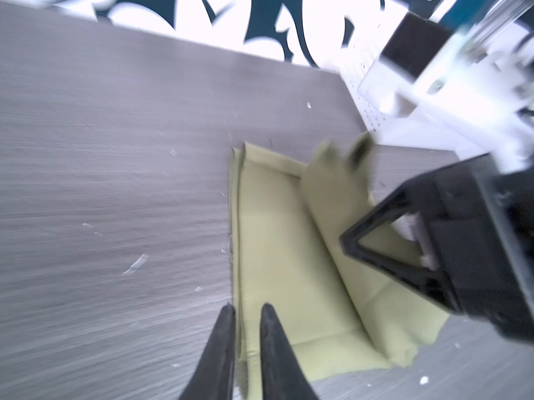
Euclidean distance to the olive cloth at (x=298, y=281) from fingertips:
173 millimeters
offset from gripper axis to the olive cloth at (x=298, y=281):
right 63 millimeters, down 108 millimeters
